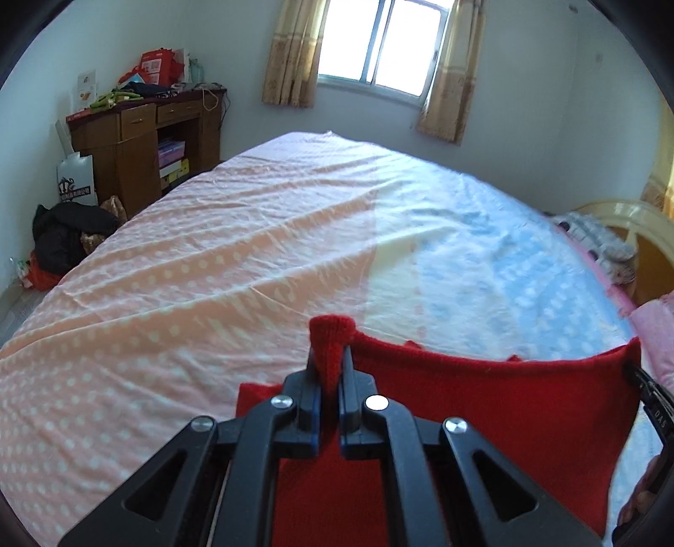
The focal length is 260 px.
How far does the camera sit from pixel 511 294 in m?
0.345

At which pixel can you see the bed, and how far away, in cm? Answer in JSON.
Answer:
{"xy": [210, 273], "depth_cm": 24.6}

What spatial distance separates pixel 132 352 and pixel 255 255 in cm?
16.9

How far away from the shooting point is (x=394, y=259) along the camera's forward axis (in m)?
0.339

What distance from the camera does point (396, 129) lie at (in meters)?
1.537

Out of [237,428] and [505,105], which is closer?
[237,428]

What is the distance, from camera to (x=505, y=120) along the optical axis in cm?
124.0

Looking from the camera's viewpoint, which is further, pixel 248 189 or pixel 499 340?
pixel 248 189

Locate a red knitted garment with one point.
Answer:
[505,404]

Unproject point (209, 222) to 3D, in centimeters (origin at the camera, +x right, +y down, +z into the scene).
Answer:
(-16.0, -8.5, 31.2)

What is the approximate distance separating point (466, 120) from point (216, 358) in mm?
1930

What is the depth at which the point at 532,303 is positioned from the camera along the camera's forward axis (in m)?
0.344

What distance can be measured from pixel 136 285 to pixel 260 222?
184 mm

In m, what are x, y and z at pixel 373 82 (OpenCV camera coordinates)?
(0.313, -1.439, 1.387)

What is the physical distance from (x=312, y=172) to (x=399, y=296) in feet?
1.289

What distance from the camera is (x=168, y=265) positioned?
23.2cm

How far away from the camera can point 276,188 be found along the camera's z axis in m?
0.437

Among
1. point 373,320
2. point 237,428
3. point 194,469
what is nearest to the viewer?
point 194,469

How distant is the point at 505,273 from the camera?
0.396 meters

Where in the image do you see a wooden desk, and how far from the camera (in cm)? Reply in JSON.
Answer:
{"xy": [143, 139], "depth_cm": 91.2}
